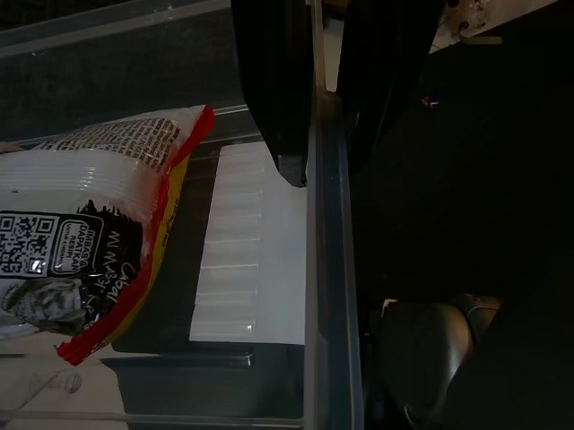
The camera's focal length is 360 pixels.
> Tell me whether the snack packet at (85, 225) is closer to the camera than the spot at (348, 363). Write 1 for yes and 0 for no.
0
